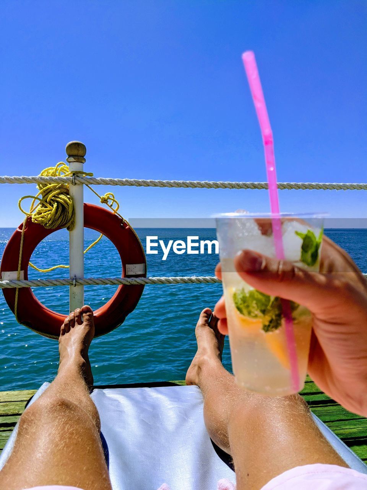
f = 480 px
From the camera, how far is the pink drinking straw, in cm? About 31.7 cm.
Distance of the clear plastic cup from the lens, in cm? About 30.6 cm.
Say the depth of the ice cube at 293,239. Use cm. About 30.2 cm.
